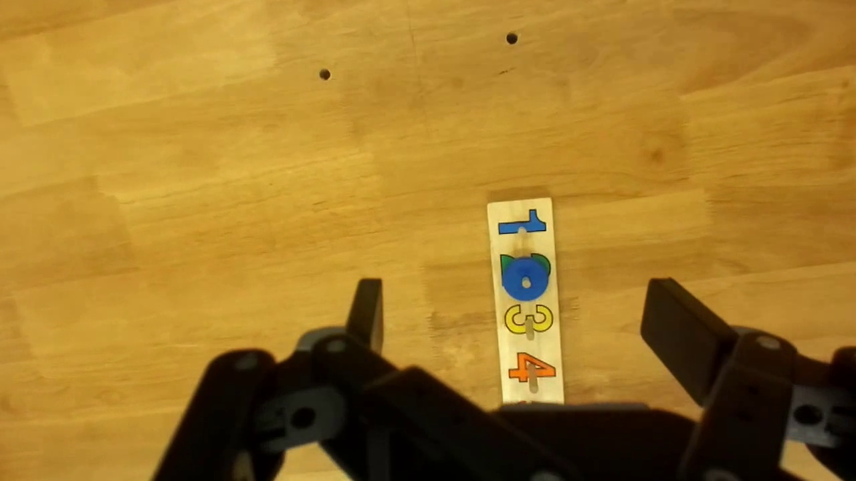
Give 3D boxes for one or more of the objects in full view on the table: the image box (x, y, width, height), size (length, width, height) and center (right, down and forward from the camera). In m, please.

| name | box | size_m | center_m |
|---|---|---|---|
| wooden number peg board | [488, 198, 76, 206] | [0.183, 0.054, 0.015] | [0.086, 0.057, 0.428] |

